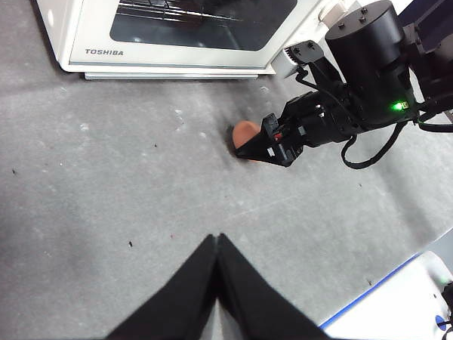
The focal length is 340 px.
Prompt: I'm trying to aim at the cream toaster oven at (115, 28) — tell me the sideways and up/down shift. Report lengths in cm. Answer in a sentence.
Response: Adjust 10.3 cm left and 7.4 cm up.

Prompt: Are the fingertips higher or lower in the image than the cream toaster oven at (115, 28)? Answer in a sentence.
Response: In the image, the fingertips appear lower than the cream toaster oven at (115, 28).

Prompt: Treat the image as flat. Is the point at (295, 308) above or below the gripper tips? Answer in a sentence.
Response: In the image, the point at (295, 308) is below the gripper tips.

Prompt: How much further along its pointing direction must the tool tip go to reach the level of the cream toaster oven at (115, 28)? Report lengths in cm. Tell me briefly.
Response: Close to 26.3 cm.

